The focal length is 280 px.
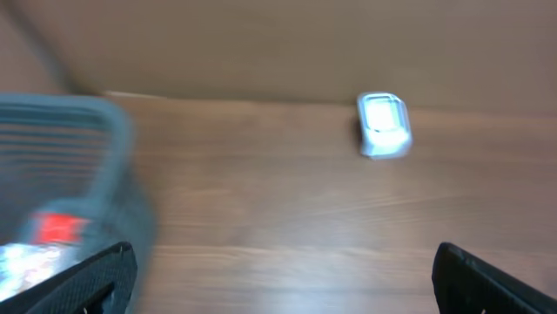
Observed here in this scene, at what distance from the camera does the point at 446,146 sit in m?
0.70

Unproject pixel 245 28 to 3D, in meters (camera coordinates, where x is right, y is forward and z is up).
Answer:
(-0.071, 0.591, 0.271)

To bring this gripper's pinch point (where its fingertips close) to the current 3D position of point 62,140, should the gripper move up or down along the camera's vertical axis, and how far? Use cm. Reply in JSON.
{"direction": "up", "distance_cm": 5.8}

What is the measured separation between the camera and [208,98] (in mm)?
745

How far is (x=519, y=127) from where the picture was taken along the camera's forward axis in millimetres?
748

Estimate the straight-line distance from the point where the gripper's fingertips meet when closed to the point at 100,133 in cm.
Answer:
37.6

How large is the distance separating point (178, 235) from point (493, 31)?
2.484 ft

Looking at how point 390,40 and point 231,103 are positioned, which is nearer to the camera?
point 390,40

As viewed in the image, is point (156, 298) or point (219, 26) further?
point (219, 26)

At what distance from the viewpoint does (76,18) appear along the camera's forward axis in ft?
1.92

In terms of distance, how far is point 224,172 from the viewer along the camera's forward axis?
628mm

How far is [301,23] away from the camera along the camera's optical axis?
0.58m

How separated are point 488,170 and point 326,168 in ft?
1.29

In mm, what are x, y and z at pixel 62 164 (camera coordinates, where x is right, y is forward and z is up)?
(-352, 452, -10)

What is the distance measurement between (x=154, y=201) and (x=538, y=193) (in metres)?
0.85

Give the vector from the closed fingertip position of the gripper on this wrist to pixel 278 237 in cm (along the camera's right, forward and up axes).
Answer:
(0.0, 46.1, -12.3)

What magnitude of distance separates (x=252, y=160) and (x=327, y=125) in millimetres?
215

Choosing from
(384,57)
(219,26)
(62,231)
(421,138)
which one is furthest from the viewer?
(421,138)

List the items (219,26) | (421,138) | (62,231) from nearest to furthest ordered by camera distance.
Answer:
(62,231) < (219,26) < (421,138)

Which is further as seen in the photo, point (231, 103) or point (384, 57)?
point (231, 103)

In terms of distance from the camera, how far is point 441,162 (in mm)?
674

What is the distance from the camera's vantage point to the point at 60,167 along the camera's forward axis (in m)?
0.46

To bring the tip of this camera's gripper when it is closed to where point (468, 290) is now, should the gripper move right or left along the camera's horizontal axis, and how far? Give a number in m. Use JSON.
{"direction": "right", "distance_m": 0.049}

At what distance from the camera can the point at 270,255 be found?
21.08 inches

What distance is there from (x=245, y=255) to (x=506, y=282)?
0.51 metres

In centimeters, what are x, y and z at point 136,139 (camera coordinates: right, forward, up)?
(-33.7, 66.2, 4.2)
